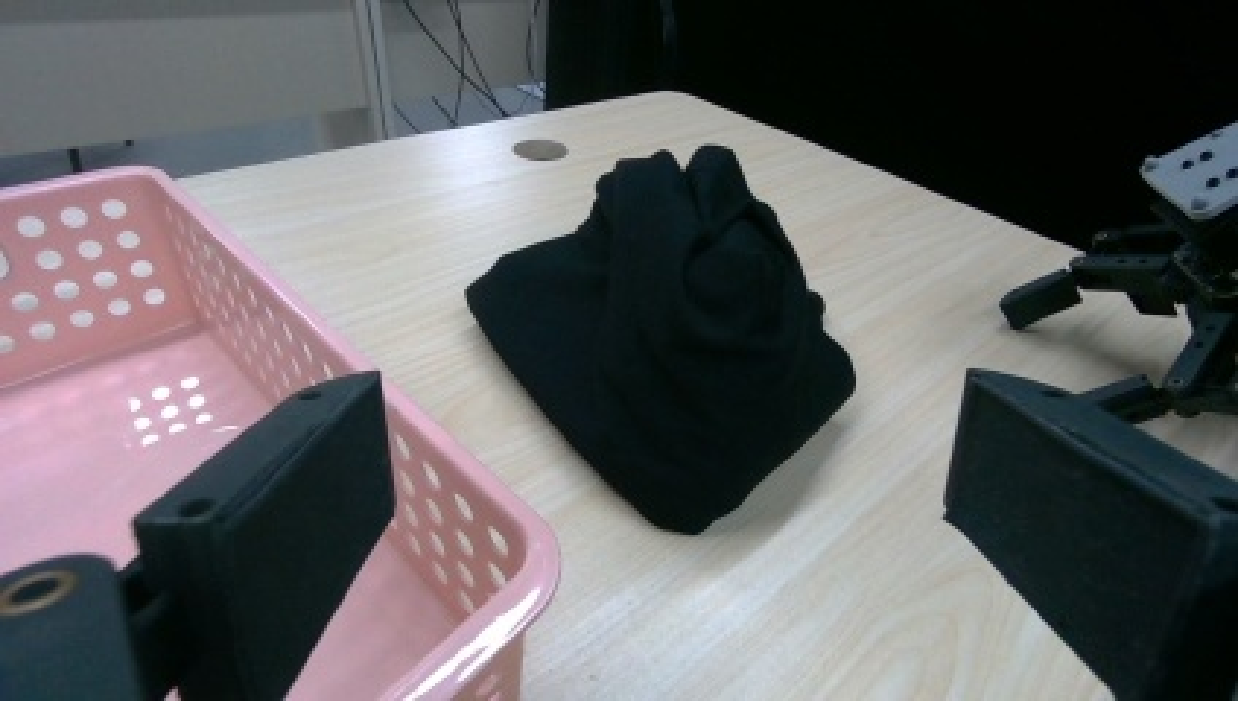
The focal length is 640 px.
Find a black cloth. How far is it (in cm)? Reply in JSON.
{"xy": [652, 313], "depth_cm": 23.8}
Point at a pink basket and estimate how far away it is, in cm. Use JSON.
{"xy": [162, 343], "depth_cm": 31.9}
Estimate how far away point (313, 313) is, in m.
0.216
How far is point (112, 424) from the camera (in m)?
0.276
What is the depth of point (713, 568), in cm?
24.5
